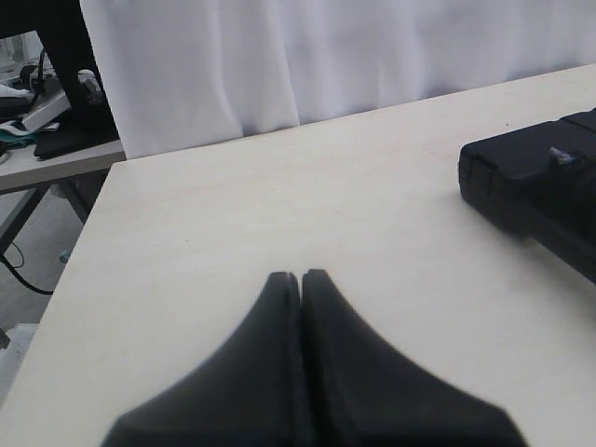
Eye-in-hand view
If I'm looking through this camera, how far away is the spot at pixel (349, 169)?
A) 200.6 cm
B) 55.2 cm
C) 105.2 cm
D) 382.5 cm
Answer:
B) 55.2 cm
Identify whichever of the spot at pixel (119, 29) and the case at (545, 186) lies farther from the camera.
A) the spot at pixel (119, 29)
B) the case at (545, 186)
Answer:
A) the spot at pixel (119, 29)
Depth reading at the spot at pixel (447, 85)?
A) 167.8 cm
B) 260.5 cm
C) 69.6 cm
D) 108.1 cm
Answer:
C) 69.6 cm
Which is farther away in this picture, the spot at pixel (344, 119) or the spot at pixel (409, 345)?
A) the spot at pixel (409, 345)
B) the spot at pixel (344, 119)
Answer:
B) the spot at pixel (344, 119)
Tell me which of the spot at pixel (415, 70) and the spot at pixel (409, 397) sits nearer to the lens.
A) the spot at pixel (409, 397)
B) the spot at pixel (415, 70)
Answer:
A) the spot at pixel (409, 397)
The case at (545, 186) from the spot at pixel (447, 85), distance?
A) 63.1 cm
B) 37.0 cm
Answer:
B) 37.0 cm
